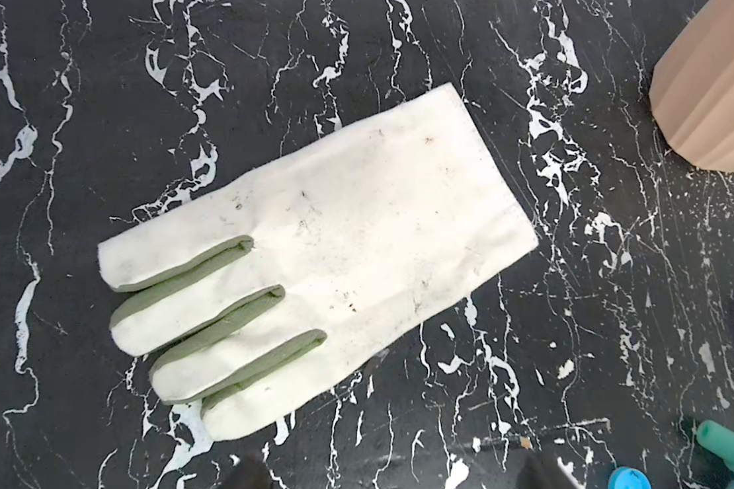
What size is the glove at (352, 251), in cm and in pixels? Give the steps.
Physical span ≈ 24.9 cm
Opposite edges: (141, 355), (503, 179)
Span in pixels = sqrt((503 - 141)^2 + (355 - 179)^2) = 403 px
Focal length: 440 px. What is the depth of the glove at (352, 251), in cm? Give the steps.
Depth = focal length * physical span / span in pixels = 440 * 24.9 / 403 = 27.2 cm
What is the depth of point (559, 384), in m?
0.298
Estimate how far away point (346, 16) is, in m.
0.331
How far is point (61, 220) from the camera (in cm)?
26.7
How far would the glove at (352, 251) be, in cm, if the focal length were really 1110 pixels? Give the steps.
Depth = focal length * physical span / span in pixels = 1110 * 24.9 / 403 = 68.6 cm
